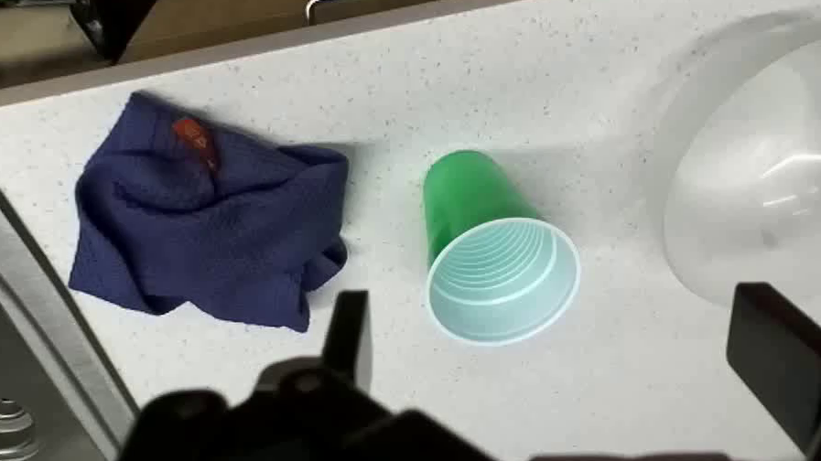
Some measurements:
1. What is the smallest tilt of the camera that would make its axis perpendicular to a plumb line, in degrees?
56
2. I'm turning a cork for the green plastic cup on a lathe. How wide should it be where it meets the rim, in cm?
8.5
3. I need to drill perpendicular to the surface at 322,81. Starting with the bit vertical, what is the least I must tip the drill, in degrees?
0
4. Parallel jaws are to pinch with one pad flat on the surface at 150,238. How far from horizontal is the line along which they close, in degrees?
66
